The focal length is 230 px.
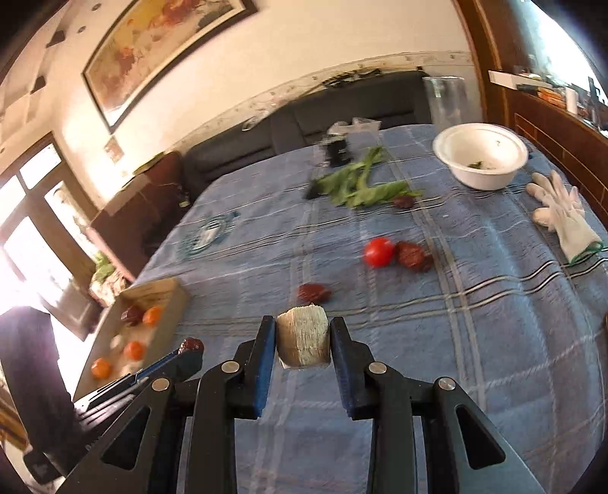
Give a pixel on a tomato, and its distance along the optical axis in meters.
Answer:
[378,252], 0.220 meters

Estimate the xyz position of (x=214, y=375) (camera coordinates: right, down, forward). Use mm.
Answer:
(-30, 40, 72)

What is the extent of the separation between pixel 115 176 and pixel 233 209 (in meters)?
2.74

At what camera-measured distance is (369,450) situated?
0.12 meters

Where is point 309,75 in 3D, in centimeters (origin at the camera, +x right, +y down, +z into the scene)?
(5.5, -115.1, 109.6)

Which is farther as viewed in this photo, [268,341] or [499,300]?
[499,300]

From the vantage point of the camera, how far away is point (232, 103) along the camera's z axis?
132.2cm

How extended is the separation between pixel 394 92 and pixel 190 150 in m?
1.45

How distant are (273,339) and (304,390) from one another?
0.10 meters

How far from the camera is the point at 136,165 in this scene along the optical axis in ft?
6.11

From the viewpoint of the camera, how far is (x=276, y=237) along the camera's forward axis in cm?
34.6

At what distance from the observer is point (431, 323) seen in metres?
0.17

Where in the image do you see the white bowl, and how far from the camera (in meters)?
(481, 158), 0.263 meters

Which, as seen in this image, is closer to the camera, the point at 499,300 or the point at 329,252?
the point at 499,300

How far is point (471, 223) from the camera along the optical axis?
0.694 ft

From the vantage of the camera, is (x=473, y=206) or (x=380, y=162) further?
(x=380, y=162)

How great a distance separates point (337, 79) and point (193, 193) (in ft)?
4.14

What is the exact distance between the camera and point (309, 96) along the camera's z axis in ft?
3.57

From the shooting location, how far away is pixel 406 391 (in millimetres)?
62
